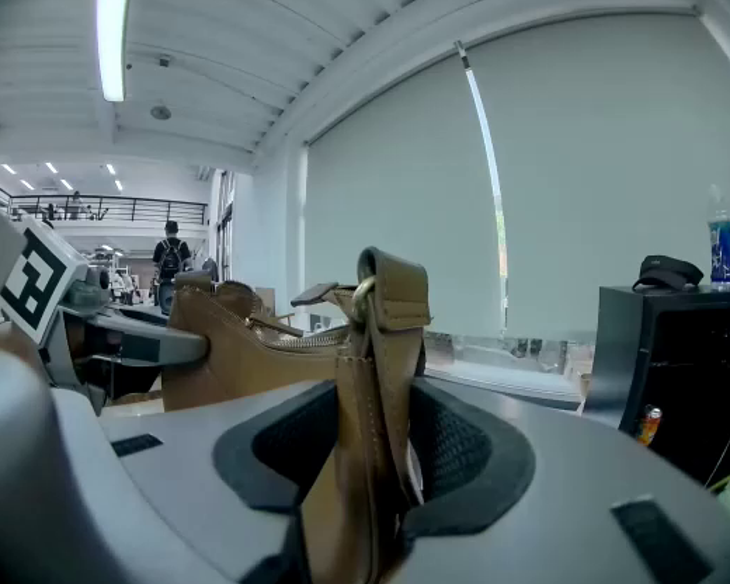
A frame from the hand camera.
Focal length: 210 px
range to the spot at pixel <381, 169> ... 134 centimetres
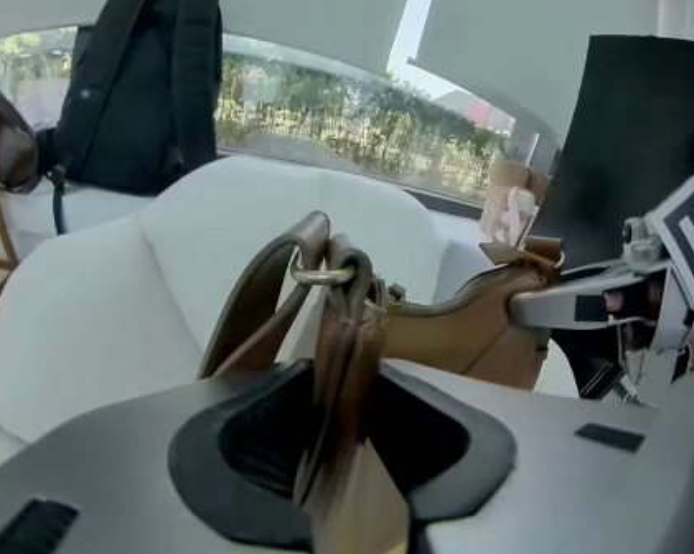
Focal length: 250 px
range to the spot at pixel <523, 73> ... 54 centimetres
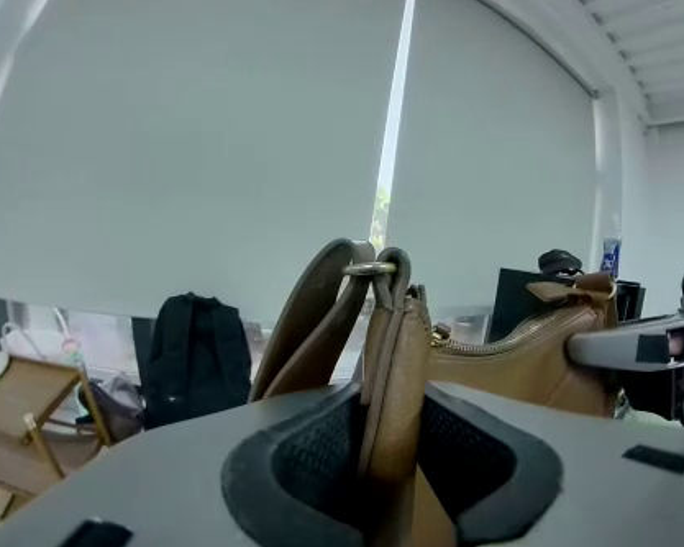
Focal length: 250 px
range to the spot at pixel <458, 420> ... 7 centimetres
